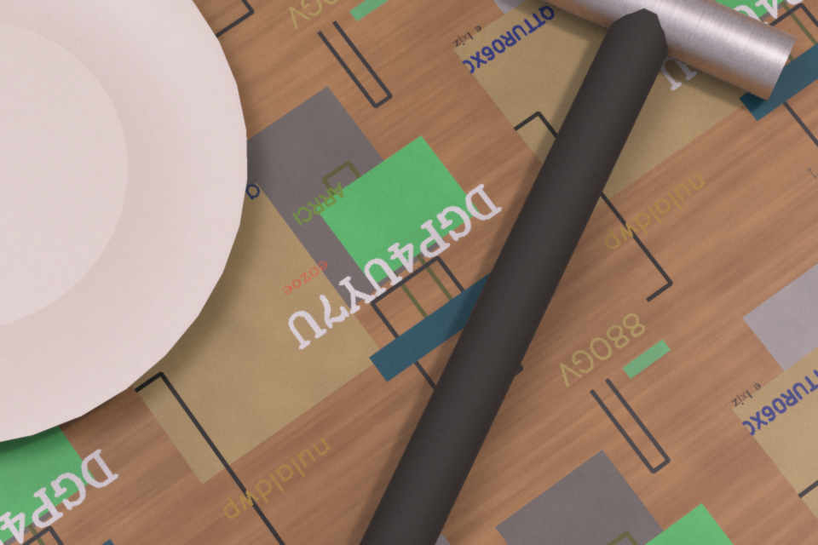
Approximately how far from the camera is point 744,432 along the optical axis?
848 mm

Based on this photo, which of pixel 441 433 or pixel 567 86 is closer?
pixel 441 433

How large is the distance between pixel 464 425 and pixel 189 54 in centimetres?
18.2

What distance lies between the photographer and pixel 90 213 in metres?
0.865

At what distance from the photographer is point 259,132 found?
2.881 ft

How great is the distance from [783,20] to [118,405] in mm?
301

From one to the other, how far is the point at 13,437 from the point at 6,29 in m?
0.165

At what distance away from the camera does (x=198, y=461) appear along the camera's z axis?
2.769 feet

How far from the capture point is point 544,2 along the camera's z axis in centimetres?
88.5

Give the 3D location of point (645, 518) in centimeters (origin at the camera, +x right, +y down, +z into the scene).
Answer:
(8.8, 9.1, 83.9)

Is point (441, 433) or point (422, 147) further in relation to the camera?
point (422, 147)

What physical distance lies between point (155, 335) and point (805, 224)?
25.3 cm

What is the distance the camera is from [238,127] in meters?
0.863

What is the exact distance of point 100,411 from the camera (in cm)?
84.9

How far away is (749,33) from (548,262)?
0.119 meters

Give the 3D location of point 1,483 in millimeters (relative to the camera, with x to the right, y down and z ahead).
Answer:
(-152, 79, 841)

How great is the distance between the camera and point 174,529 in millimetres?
837

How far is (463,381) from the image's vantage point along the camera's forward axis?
0.827 metres

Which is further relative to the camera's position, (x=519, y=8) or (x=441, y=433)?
(x=519, y=8)

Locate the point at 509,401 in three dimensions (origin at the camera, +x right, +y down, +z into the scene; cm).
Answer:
(3.8, 4.9, 85.1)

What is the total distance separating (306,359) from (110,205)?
3.80 inches
